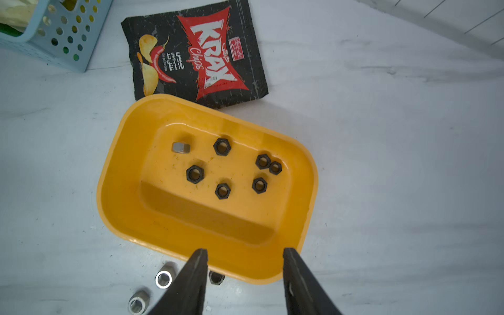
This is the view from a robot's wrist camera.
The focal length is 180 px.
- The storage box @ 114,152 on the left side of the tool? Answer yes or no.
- yes
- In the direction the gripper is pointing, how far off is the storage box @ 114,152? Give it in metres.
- 0.121 metres
